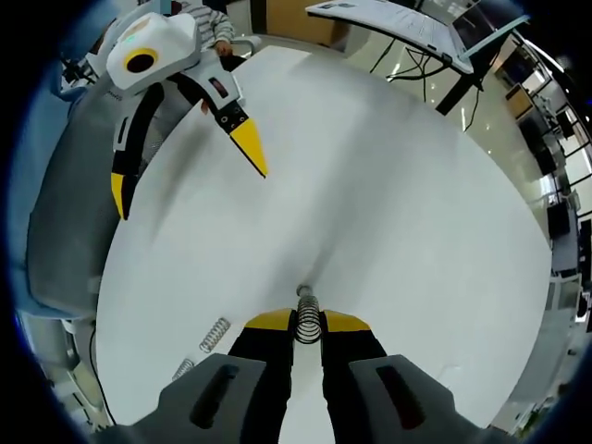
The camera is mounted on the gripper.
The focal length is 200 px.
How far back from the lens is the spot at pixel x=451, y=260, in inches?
8.8 in
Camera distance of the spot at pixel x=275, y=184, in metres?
0.228 m
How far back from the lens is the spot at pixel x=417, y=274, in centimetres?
21.7 cm
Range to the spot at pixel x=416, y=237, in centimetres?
22.7 cm
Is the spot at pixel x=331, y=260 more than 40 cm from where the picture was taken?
no
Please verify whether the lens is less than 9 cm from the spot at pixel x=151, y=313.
no
